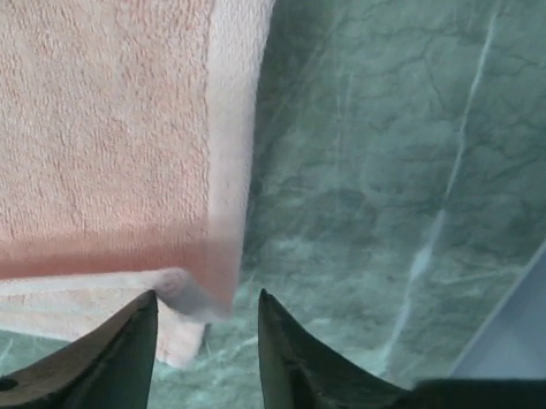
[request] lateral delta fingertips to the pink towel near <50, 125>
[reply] left: 5.2 centimeters
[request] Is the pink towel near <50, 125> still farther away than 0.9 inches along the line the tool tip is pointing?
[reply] yes
